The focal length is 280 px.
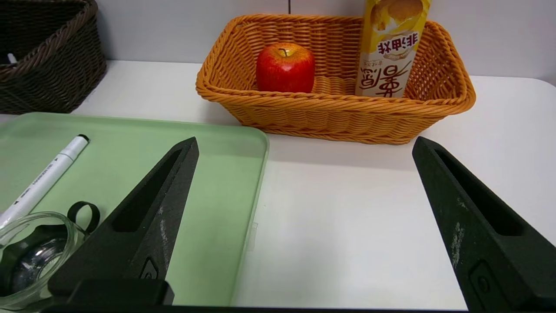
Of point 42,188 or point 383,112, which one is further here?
point 42,188

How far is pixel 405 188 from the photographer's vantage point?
32.8 centimetres

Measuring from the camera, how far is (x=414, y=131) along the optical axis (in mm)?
334

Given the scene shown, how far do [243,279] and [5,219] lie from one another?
265mm

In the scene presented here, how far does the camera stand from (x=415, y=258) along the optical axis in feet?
0.89

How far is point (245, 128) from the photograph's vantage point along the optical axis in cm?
38.1

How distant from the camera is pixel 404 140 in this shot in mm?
356

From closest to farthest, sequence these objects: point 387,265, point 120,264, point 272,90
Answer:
point 120,264 → point 387,265 → point 272,90

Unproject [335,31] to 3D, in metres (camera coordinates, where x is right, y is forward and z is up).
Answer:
(0.079, 0.404, 0.185)

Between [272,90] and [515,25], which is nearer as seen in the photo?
[272,90]

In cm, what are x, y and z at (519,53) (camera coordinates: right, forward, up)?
(36.5, 42.8, 16.3)

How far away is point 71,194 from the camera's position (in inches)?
13.13

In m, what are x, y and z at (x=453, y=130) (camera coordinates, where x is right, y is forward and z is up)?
(0.239, 0.388, 0.041)

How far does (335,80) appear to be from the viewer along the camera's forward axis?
0.44 meters

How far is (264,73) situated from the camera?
1.170ft

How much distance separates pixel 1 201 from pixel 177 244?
8.95 inches

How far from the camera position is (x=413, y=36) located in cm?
29.7

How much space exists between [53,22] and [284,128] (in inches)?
17.14

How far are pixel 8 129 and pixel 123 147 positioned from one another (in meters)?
0.18

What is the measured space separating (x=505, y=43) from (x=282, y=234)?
43.6 cm

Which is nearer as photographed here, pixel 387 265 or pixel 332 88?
pixel 387 265

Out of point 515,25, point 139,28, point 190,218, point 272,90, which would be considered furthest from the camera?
point 139,28

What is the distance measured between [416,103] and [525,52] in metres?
0.30
